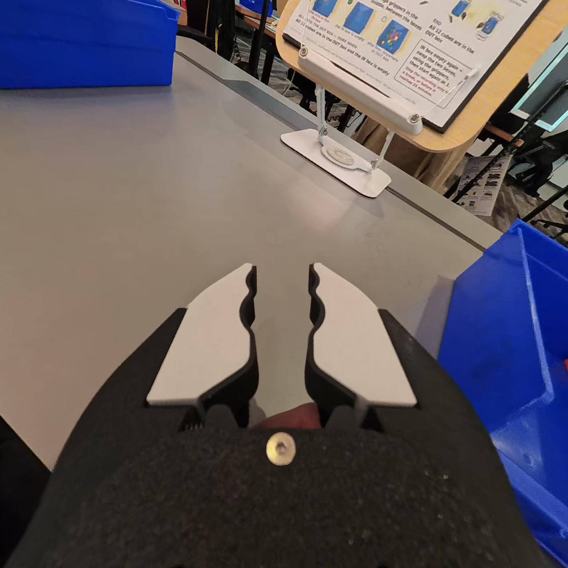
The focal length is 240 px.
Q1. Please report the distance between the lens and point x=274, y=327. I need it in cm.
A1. 20.8

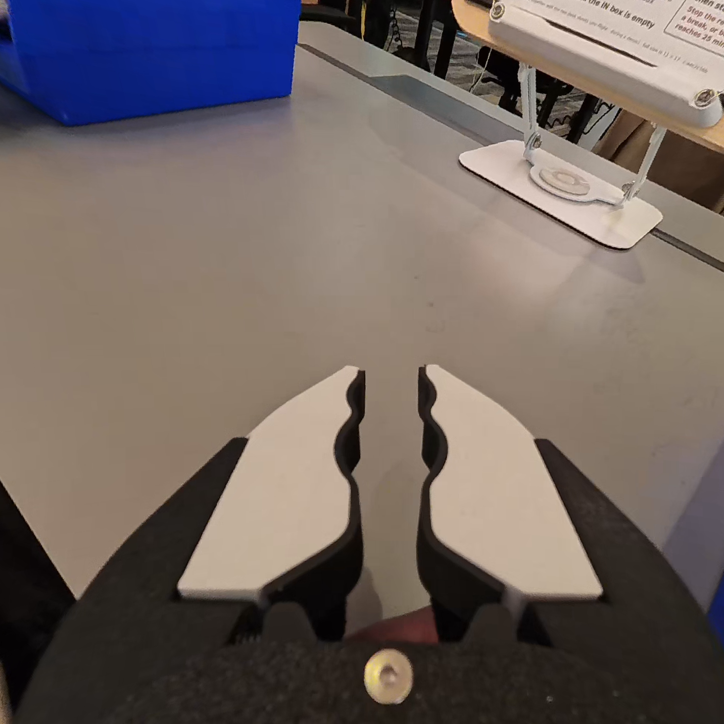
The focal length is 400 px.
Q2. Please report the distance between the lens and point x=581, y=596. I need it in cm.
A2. 5.6

